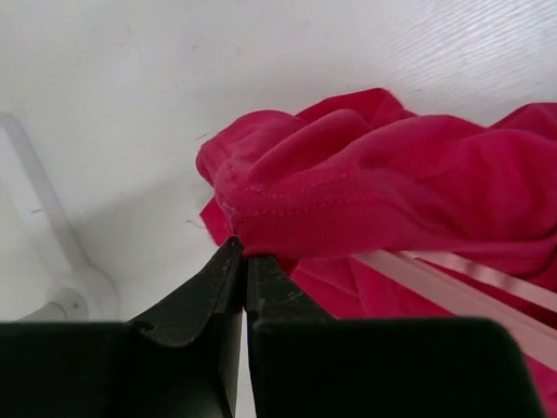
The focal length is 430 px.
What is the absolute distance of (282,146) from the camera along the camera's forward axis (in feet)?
0.572

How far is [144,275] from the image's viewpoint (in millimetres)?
355

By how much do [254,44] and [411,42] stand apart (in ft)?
0.341

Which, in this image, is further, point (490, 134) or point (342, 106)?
point (342, 106)

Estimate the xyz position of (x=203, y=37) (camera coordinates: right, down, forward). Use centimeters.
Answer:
(-5.5, -12.4, 30.2)

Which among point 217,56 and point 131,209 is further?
point 131,209

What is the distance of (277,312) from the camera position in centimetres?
8.2

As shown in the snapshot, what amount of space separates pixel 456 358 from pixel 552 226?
0.218m

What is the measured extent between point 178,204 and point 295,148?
0.180 m

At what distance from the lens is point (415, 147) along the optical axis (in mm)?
210

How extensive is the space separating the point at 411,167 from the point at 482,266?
60 mm

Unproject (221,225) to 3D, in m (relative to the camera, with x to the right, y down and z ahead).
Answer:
(-0.042, 0.012, 0.310)

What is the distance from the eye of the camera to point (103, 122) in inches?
13.37

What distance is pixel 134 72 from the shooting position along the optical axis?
32.3 cm

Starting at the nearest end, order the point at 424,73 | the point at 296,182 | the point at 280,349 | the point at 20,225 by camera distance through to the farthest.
the point at 280,349, the point at 296,182, the point at 424,73, the point at 20,225

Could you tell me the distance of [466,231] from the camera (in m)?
0.210

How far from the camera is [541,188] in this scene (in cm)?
21.1

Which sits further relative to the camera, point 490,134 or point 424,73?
point 424,73

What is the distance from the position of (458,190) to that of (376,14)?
128mm

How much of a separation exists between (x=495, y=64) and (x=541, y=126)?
0.153 ft

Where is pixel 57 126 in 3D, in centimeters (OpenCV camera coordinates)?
(-18.9, -7.1, 35.3)

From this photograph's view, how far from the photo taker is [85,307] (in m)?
0.344

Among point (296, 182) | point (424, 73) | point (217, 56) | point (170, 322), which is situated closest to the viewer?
point (170, 322)
